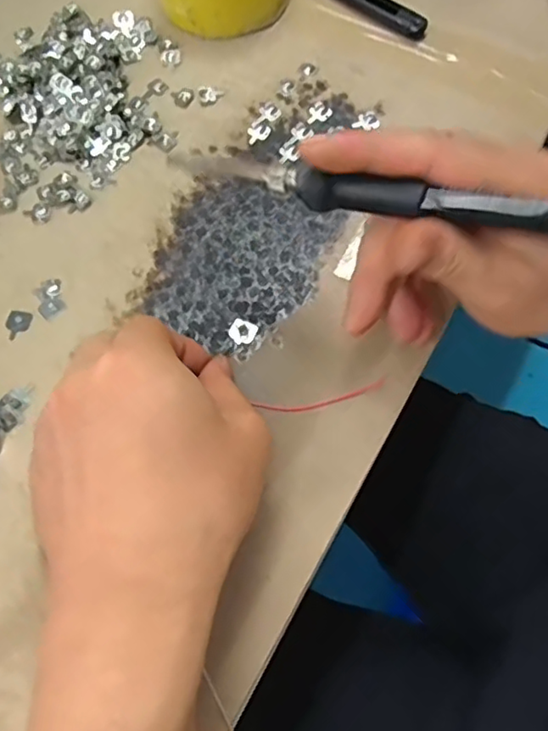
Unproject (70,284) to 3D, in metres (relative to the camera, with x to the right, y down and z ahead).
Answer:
(-0.111, -0.044, 0.328)

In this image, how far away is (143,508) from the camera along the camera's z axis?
20.3 centimetres

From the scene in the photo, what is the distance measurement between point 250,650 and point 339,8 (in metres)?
0.383

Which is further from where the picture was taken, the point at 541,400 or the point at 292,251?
the point at 541,400

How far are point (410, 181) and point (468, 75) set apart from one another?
0.193 m

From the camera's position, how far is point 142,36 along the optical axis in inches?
15.14

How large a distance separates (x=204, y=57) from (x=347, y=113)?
0.335 ft

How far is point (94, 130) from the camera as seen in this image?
1.167ft

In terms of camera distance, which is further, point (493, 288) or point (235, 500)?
point (493, 288)

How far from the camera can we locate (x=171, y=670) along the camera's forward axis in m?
0.195

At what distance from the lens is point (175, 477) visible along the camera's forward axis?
0.207 meters

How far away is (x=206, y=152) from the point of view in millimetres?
356

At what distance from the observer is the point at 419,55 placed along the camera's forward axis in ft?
1.239

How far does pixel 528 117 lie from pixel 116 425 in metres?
0.306

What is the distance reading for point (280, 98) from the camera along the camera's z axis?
1.208 feet

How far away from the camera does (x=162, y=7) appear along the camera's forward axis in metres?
0.387

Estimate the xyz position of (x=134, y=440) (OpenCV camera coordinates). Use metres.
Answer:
(-0.048, 0.025, 0.208)

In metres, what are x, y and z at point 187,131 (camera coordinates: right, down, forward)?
(-0.053, -0.142, 0.359)

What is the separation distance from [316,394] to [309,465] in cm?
3.5

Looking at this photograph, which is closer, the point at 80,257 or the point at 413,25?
the point at 80,257

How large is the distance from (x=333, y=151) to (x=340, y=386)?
0.409 ft

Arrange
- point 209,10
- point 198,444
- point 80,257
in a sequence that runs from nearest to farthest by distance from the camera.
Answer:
1. point 198,444
2. point 80,257
3. point 209,10

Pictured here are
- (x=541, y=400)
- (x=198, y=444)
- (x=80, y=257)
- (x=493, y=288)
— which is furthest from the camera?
(x=541, y=400)
